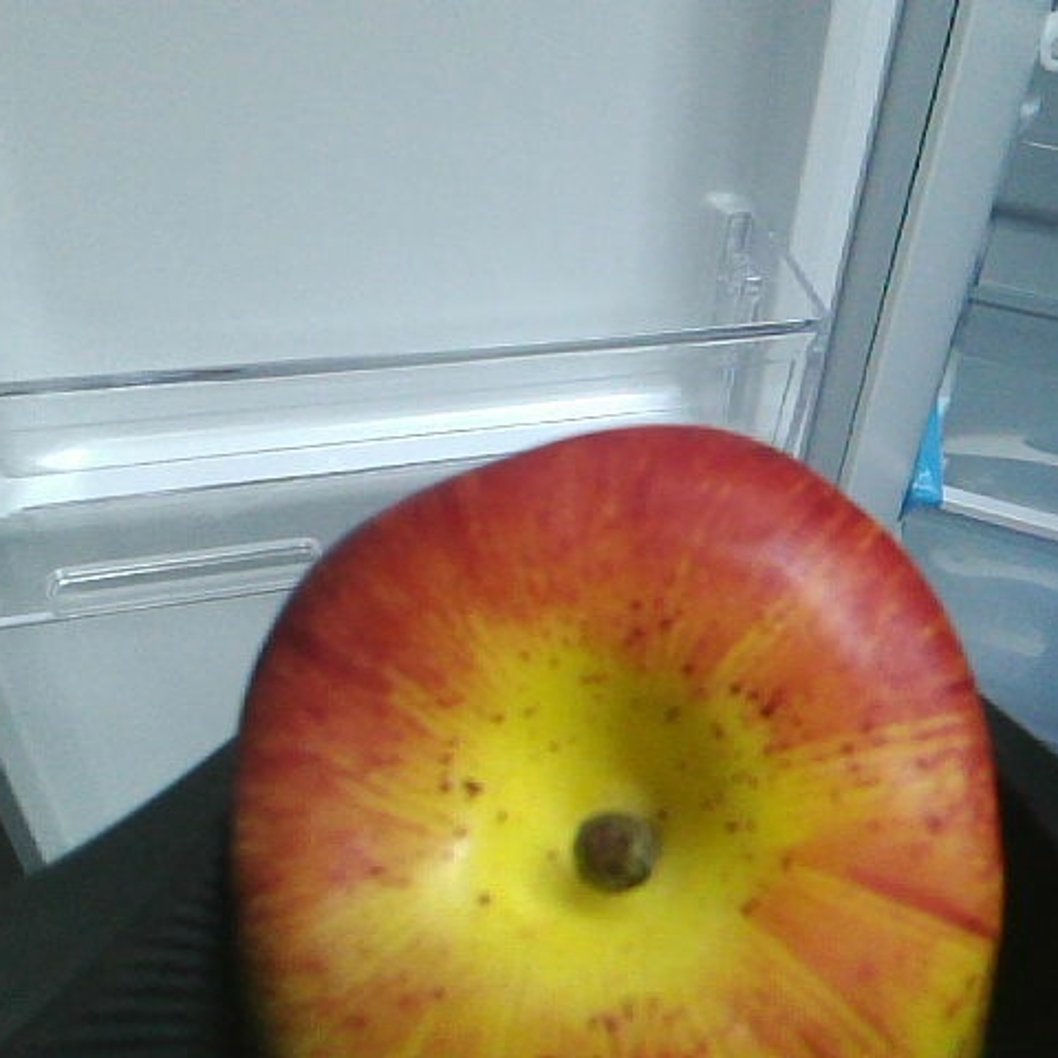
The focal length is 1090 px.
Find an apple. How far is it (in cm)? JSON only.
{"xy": [618, 770], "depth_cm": 9.1}
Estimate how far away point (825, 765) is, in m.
0.087
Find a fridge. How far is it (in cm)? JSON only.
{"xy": [289, 263], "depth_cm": 37.1}
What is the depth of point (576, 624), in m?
0.088
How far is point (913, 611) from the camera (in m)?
0.091
